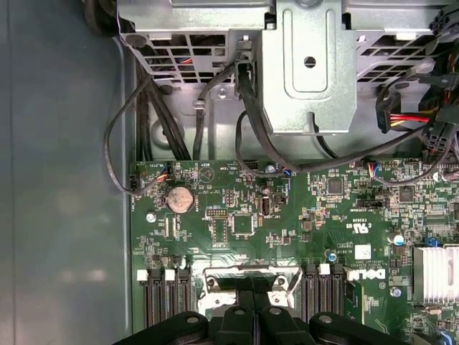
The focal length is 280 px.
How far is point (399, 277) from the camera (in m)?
0.23
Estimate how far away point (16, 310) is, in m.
0.10
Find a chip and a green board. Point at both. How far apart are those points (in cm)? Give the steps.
Chip: pixel (335, 183), depth: about 22.6 cm
Green board: pixel (319, 215), depth: about 22.6 cm
Offset across the image: about 2.8 cm
Depth offset = 22.6 - 22.6 = 0.0 cm
Distance = sqrt(offset across the image^2 + depth offset^2) = sqrt(2.8^2 + 0.0^2) = 2.8 cm
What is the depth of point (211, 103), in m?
0.24
